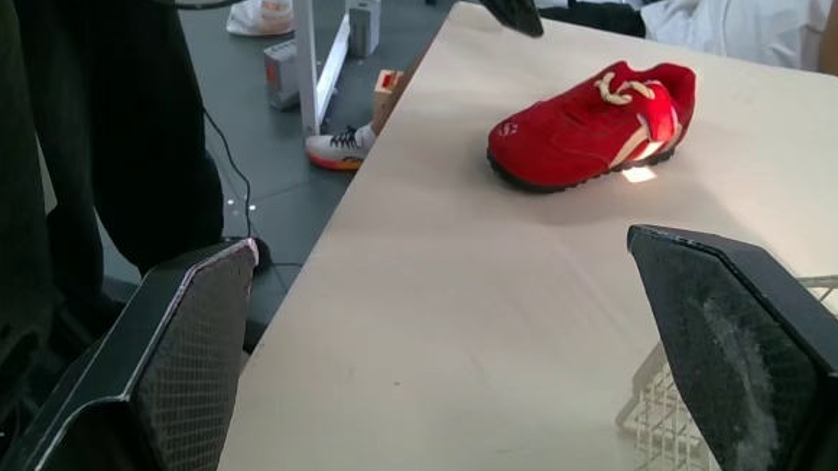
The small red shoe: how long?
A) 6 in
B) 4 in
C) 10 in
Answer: A) 6 in
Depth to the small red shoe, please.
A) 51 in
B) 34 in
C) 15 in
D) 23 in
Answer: C) 15 in
